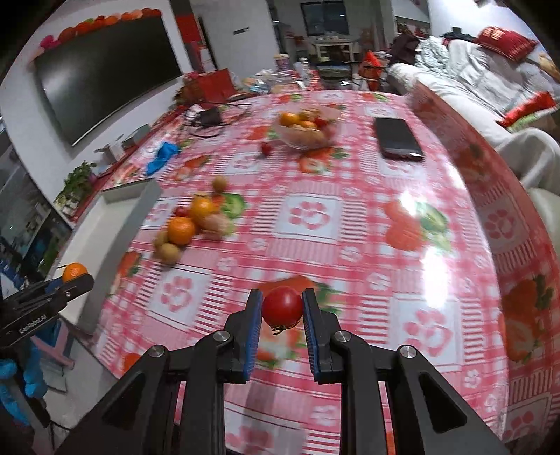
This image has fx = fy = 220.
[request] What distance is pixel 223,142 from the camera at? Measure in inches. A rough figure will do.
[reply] ~17 in
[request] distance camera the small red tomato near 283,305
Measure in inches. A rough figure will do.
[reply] ~4 in
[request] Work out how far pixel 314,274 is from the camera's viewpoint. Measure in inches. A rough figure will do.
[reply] ~8 in
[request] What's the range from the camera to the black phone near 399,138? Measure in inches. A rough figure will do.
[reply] ~12 in
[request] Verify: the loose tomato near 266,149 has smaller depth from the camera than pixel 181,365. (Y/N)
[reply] N
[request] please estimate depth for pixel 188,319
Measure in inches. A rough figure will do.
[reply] ~8 in
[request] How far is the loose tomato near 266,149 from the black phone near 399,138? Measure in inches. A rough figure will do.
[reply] ~9 in
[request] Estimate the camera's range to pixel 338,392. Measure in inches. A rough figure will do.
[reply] ~5 in
